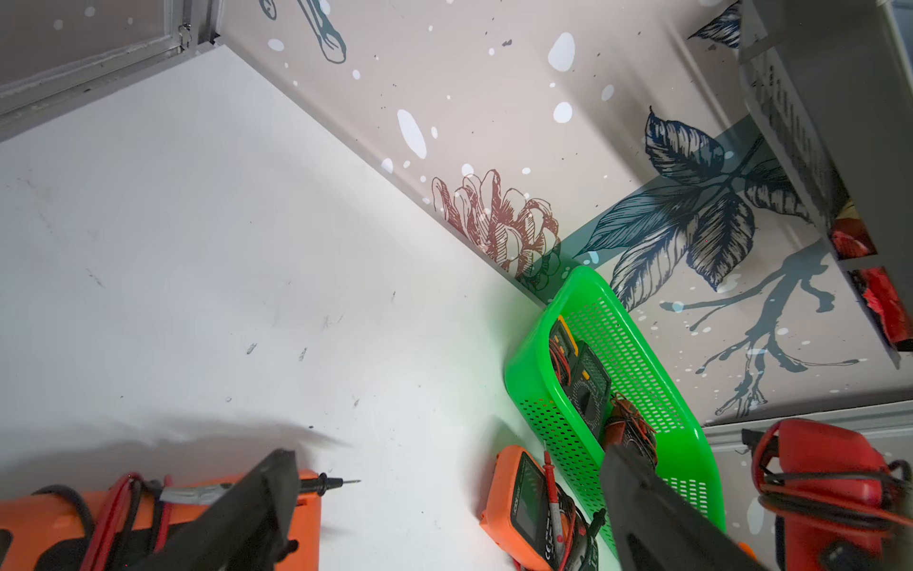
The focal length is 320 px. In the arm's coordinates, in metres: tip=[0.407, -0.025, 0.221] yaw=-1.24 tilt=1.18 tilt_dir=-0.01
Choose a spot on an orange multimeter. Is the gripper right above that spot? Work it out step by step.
Orange multimeter: at (515, 524)
Where the gripper would land: (271, 490)
Gap right in the image ≈ 0.200 m
Gap up in the image ≈ -0.022 m
Image right, in the arm's axes = (cos(yaw), sin(yaw)) = (cos(-1.24), sin(-1.24)) = (0.325, -0.946)
Image up, in the arm's axes = (-sin(yaw), cos(yaw)) = (0.946, 0.325)
Move = gap right × image right + gap up × image up = 0.200 × (0.325, -0.946) + (-0.022) × (0.946, 0.325) = (0.044, -0.196) m
Target = tip + move = (0.407, -0.025) + (0.044, -0.196) = (0.451, -0.221) m
Length of the move = √(0.044² + (-0.196)²) = 0.201 m
Lined up (within 0.02 m)? 0.201 ≥ 0.02, so no
